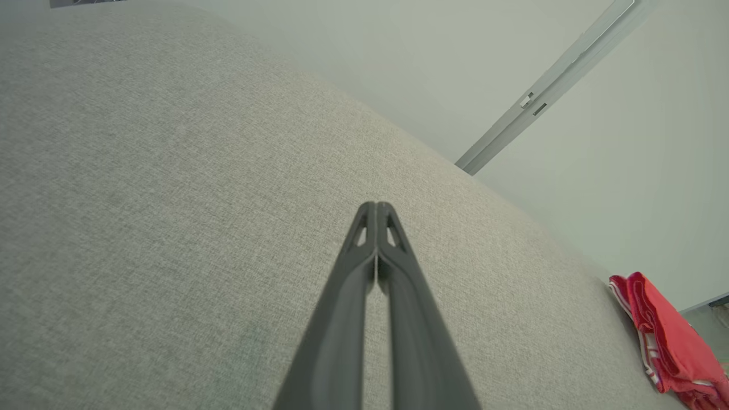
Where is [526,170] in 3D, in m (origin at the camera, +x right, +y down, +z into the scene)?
(0.452, -0.072, 0.767)

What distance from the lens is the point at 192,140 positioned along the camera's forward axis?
0.683ft

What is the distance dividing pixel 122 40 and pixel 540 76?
74.4 cm

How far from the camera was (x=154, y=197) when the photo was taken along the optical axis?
0.549ft

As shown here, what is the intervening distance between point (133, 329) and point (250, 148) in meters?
0.149

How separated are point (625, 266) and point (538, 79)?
29.35 inches

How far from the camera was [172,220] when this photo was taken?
0.542 ft

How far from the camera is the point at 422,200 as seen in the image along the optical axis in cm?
31.6

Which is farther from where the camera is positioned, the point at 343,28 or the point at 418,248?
the point at 343,28

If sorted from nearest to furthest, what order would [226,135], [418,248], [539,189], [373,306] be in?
[373,306] < [226,135] < [418,248] < [539,189]

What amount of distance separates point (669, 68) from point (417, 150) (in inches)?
25.39

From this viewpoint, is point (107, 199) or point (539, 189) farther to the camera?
point (539, 189)

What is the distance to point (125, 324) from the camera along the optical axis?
0.126m

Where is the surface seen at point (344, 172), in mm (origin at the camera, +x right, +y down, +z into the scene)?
(-20, -23, 274)

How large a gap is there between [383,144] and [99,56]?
0.941 feet

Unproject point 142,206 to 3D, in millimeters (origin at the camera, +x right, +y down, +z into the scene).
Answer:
(-132, 6, 161)

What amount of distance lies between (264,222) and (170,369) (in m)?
0.096

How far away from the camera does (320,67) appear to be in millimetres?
694

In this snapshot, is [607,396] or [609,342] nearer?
[607,396]

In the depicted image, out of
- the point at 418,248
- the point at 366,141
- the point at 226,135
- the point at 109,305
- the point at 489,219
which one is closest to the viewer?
the point at 109,305

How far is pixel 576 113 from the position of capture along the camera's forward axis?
2.162ft

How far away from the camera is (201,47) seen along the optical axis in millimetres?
300

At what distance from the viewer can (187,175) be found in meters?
0.188
